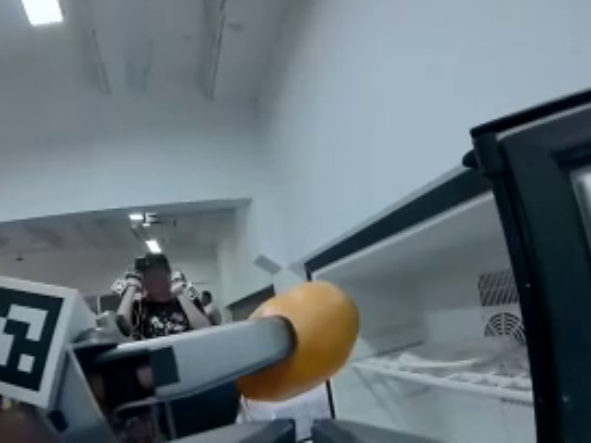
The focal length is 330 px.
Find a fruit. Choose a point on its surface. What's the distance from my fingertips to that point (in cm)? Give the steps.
Where the fingertips would meet: pixel (270, 419), depth ≈ 10.7 cm
Fruit: pixel (307, 339), depth ≈ 18.1 cm
Ahead = object depth − fingertip depth = 18.1 − 10.7 = 7.4 cm
Right of the fingertips ≈ 1.6 cm
Down from the fingertips ≈ -1.1 cm
Distance = √(ahead² + right² + down²) = √(7.4² + 1.6² + (-1.1)²) = 7.7 cm
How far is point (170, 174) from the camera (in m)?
2.41
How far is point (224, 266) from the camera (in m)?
3.79
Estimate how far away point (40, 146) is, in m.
2.10
